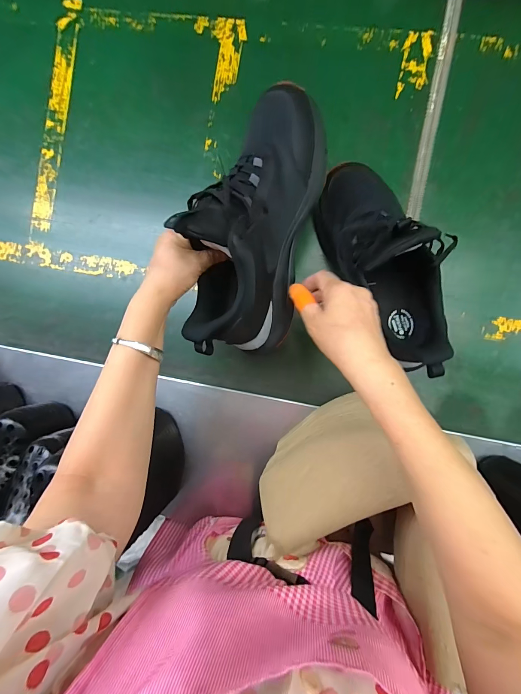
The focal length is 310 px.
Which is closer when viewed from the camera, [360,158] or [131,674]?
[131,674]

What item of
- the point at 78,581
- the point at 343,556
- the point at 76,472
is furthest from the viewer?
the point at 343,556

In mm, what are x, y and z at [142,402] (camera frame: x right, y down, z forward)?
(-124, 59, 325)

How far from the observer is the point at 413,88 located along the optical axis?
49.0cm

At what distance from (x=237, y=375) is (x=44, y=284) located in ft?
1.265

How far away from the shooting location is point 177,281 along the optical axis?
350 millimetres

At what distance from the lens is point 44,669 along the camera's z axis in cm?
15.5

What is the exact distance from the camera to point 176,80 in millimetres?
529

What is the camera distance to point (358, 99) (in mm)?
503

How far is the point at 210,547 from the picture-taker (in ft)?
1.306

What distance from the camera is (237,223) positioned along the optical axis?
0.315 m

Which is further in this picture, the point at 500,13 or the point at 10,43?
the point at 10,43

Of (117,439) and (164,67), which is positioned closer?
(117,439)

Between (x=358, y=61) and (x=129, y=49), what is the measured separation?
1.275 feet

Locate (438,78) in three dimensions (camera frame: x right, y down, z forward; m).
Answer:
(0.280, -0.422, 0.486)

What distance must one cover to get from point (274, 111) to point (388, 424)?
35.3cm

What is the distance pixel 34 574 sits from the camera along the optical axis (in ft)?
0.529

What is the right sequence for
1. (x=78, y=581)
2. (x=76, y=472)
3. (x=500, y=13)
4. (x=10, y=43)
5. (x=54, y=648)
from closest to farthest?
(x=54, y=648)
(x=78, y=581)
(x=76, y=472)
(x=500, y=13)
(x=10, y=43)

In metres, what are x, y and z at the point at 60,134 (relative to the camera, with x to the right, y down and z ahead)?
(-0.353, -0.376, 0.546)

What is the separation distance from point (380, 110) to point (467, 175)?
17.4 cm

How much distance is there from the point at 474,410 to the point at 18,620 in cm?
57.6

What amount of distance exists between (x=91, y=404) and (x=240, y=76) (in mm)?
567

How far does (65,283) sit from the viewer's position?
0.558 meters
